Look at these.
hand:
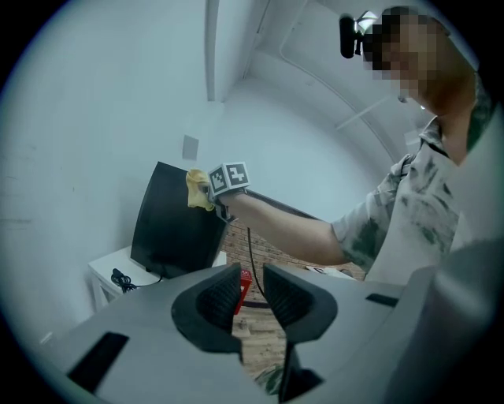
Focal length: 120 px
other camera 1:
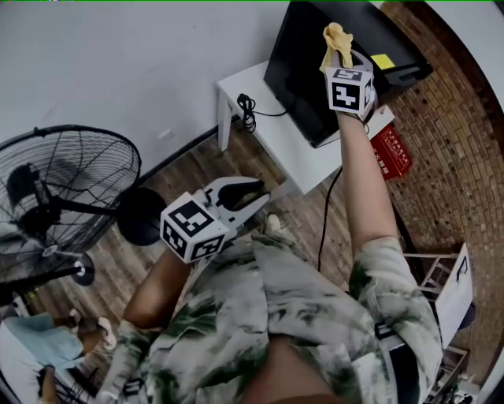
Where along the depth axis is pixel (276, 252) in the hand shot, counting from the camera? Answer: Pixel (276, 252) in the hand shot is at a depth of 1.46 m.
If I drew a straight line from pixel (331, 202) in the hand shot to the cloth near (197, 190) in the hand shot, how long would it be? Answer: Pixel (331, 202) in the hand shot and the cloth near (197, 190) in the hand shot sit about 1.80 m from each other.
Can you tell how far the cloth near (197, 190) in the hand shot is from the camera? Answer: From the lens, the cloth near (197, 190) in the hand shot is about 0.40 m away.
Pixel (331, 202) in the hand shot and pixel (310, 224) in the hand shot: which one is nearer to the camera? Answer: Pixel (331, 202) in the hand shot and pixel (310, 224) in the hand shot differ in depth, and the closer of them is pixel (310, 224) in the hand shot.
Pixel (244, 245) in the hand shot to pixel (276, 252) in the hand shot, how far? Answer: As the crow flies, pixel (244, 245) in the hand shot to pixel (276, 252) in the hand shot is 0.44 m.
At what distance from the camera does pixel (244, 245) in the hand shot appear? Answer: The camera's distance to pixel (244, 245) in the hand shot comes out to 1.37 m.
